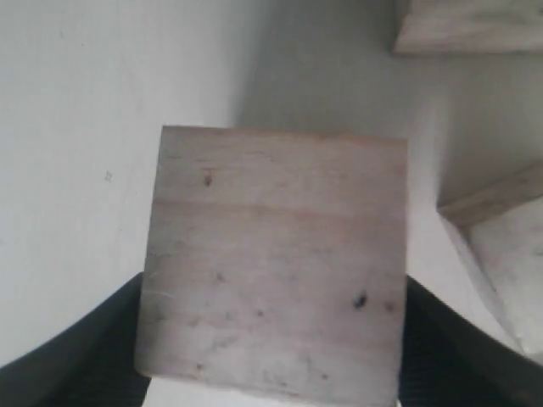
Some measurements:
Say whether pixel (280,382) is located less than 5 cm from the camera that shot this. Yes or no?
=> no
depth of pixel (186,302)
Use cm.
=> Roughly 9.0 cm from the viewpoint.
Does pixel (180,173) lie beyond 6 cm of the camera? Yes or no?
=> yes
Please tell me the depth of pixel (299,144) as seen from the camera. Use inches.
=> That's 3.6 in.
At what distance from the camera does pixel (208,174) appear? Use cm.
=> Pixel (208,174) sits about 9.3 cm away.
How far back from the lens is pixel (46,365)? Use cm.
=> That's 7.2 cm.
